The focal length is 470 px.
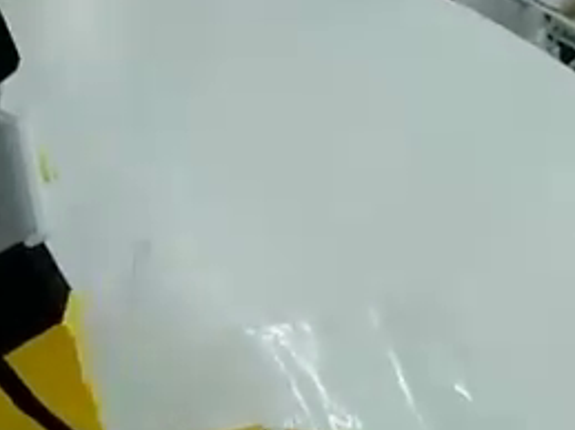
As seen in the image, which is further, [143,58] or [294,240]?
[143,58]

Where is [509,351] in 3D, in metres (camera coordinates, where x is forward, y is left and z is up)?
(0.278, -0.148, -0.092)

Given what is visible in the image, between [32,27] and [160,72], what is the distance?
0.21 meters

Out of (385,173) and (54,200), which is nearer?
(54,200)

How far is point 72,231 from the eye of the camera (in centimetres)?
27.2

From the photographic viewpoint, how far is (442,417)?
23.3cm

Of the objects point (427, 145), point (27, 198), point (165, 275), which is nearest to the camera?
point (27, 198)

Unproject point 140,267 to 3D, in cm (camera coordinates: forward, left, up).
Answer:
(26.7, 8.6, -3.1)

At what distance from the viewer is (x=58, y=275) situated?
0.359ft

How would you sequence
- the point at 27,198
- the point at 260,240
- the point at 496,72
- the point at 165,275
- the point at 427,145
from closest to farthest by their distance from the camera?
1. the point at 27,198
2. the point at 165,275
3. the point at 260,240
4. the point at 427,145
5. the point at 496,72

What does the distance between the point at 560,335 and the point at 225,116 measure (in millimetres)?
338

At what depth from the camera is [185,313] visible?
9.84 inches

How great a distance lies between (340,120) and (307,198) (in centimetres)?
14.1

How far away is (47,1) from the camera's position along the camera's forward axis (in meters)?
0.57

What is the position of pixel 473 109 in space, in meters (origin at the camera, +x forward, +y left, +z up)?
(0.581, -0.250, 0.139)

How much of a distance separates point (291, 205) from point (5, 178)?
0.26 m

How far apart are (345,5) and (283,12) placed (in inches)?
7.53

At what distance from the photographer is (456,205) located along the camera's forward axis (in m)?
0.39

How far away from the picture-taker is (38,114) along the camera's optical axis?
1.174 feet

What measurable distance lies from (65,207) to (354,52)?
0.48 metres

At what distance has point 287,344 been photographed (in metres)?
0.25

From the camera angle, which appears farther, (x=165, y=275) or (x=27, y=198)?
(x=165, y=275)

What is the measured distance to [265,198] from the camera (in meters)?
0.34
